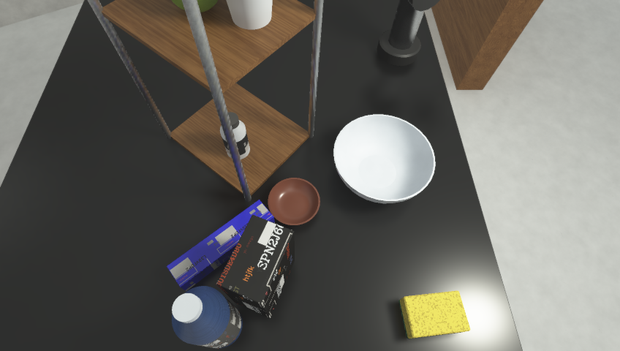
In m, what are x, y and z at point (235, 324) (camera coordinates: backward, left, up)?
(-0.492, 0.108, -0.213)

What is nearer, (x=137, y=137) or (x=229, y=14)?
(x=229, y=14)

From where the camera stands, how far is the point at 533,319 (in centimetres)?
135.4

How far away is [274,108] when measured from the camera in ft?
2.54

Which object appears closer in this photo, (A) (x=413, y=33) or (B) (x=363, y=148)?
(B) (x=363, y=148)

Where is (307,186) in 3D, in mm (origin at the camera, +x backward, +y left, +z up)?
(-664, 5, -21)

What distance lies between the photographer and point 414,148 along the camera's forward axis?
2.274ft

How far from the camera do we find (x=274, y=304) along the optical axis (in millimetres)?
553

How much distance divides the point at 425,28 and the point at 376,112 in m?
0.33

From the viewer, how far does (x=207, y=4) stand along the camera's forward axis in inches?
17.48

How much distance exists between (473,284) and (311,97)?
1.435 feet

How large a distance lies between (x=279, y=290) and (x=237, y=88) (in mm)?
465

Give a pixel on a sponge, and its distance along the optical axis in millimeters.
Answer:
[433,314], 542 millimeters

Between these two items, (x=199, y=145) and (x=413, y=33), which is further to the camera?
(x=413, y=33)

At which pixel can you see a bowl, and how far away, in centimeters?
(294,201), 66.1 centimeters

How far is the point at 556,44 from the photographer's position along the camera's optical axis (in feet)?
7.01

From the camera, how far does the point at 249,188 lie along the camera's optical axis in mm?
667

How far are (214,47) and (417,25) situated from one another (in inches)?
20.95

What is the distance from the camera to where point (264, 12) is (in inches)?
17.37

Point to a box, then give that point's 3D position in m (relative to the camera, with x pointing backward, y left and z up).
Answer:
(214,248), at (-0.581, 0.162, -0.123)
